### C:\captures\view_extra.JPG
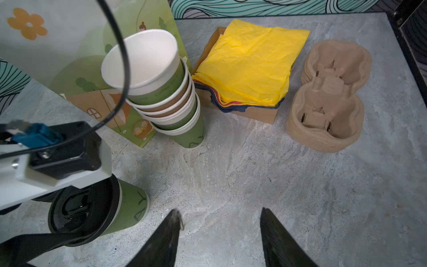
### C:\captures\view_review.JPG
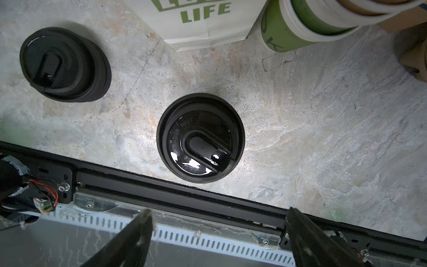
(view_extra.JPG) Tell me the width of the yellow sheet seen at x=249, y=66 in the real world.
about 205 mm
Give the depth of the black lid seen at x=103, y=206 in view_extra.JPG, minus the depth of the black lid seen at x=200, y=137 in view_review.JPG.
58 mm
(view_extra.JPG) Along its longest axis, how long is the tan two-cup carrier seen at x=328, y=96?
about 221 mm
